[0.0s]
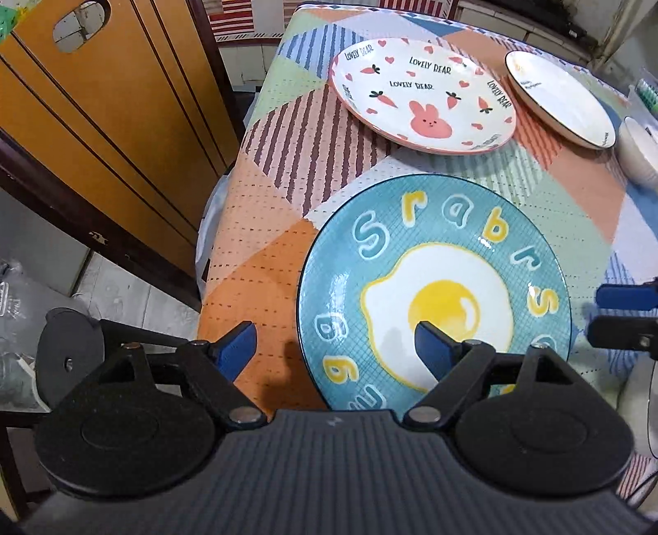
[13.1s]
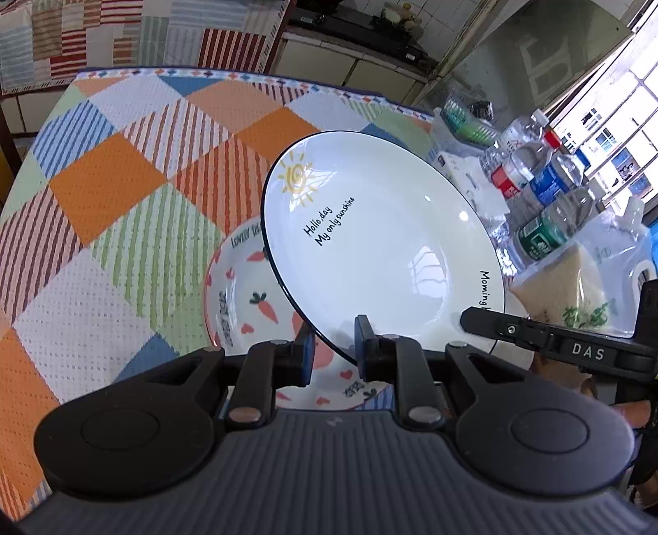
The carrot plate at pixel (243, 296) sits 25.9 cm from the camera.
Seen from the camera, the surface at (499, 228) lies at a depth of 47.9 cm.
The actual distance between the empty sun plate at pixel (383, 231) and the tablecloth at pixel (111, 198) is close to 29.1 cm.
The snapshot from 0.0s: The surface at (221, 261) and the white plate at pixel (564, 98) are 51.6 cm apart.
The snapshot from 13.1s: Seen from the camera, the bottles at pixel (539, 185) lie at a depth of 39.8 cm.
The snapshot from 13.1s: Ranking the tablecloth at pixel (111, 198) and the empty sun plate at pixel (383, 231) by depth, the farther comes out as the tablecloth.
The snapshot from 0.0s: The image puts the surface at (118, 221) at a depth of 30.0 cm.
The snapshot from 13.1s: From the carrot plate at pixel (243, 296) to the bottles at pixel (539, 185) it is 45.2 cm.
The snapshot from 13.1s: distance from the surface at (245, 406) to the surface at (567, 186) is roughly 49.6 cm
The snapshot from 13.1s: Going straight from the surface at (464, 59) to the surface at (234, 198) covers 110.5 cm.
